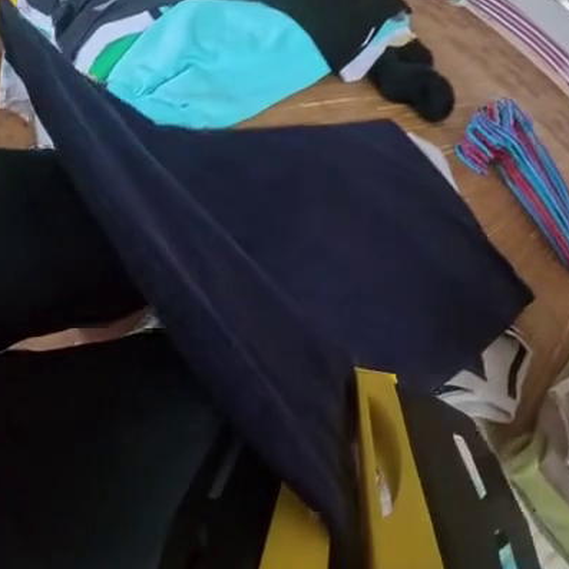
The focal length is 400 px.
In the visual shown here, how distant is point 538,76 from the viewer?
1636mm

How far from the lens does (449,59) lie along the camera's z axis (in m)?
1.135

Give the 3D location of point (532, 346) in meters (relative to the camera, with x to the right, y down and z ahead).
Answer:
(0.363, 0.076, 0.518)

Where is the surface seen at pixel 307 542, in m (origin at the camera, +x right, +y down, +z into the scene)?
(0.003, 0.047, 0.064)

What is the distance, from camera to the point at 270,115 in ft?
1.960

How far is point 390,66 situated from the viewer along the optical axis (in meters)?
0.750

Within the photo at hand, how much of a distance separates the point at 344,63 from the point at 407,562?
80.9cm

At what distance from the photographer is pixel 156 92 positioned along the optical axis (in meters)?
0.501

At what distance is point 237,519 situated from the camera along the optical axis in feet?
0.226

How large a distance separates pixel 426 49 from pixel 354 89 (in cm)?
34.5

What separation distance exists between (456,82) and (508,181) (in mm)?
426

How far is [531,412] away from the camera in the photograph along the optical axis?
448mm

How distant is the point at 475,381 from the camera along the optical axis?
415 mm

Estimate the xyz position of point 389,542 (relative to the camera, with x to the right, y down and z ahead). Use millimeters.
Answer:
(19, 47, 62)

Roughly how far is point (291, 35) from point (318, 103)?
0.451 ft

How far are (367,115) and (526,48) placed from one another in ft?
6.246

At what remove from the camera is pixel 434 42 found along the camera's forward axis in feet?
3.933
